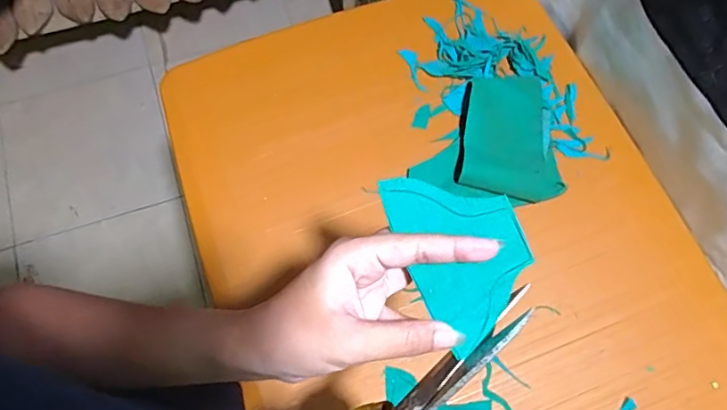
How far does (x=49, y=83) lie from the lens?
1350mm

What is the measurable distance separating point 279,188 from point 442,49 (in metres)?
0.256

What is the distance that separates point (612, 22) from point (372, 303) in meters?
0.447

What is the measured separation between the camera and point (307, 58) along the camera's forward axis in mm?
599

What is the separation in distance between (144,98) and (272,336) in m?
1.266

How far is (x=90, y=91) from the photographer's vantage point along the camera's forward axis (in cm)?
133.1

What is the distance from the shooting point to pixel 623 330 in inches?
20.72

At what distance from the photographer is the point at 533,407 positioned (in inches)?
19.68

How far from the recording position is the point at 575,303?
0.535 meters

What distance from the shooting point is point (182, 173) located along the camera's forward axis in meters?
0.533

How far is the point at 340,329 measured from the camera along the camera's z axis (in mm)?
254

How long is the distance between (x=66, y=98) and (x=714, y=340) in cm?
141.2

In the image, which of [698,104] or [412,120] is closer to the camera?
[698,104]

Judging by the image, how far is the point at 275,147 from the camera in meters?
0.569

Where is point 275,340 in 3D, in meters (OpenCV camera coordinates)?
(-0.043, 0.066, 0.259)

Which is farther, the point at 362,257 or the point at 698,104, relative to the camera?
the point at 698,104

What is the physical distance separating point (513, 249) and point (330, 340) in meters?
0.101

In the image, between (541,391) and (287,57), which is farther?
(287,57)

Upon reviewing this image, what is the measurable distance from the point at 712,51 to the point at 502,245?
314 mm

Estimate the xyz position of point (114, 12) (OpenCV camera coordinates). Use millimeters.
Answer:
(-546, -423, 1167)

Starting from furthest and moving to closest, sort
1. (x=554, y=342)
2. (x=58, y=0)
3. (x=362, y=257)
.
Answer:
(x=58, y=0), (x=554, y=342), (x=362, y=257)

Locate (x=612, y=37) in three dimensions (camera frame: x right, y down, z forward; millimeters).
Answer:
(267, -179, 570)

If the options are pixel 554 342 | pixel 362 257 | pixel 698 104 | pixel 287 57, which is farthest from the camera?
pixel 287 57
